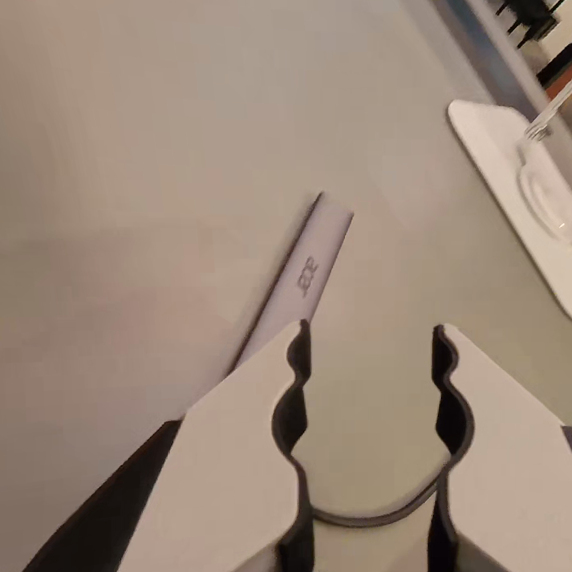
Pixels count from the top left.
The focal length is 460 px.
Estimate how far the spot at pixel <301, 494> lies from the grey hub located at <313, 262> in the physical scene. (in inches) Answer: 6.3 inches
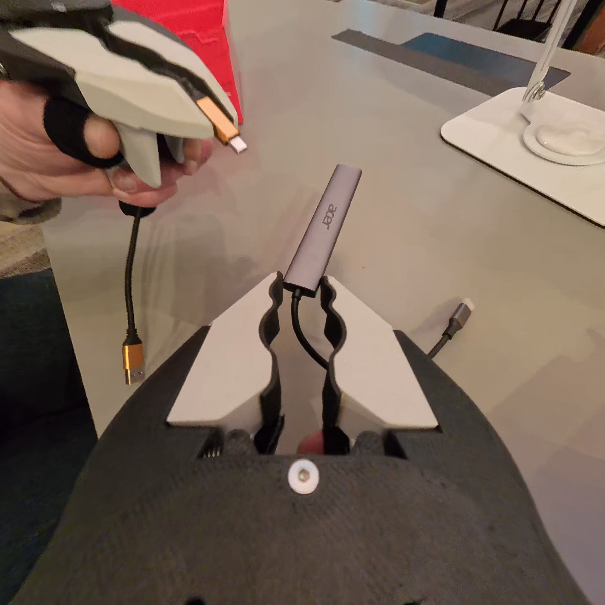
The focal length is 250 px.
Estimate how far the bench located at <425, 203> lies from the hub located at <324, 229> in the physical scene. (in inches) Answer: 6.3 inches
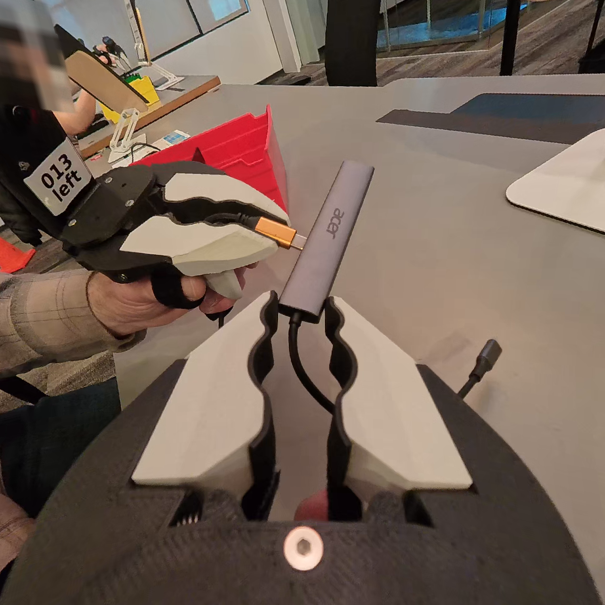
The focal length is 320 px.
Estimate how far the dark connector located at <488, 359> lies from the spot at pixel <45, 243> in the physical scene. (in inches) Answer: 162.5 inches
